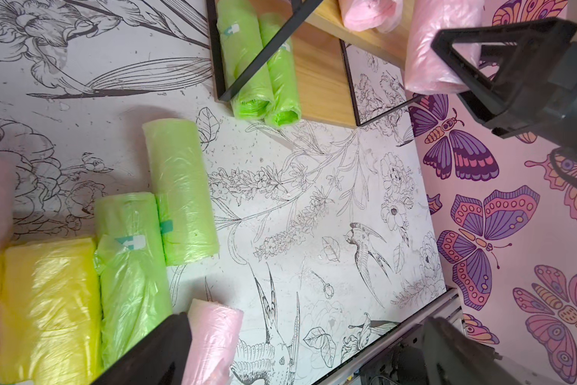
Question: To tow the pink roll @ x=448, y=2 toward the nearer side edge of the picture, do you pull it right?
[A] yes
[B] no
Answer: A

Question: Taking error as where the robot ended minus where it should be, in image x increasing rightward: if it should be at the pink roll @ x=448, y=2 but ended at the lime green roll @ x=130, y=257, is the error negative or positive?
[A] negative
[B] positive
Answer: A

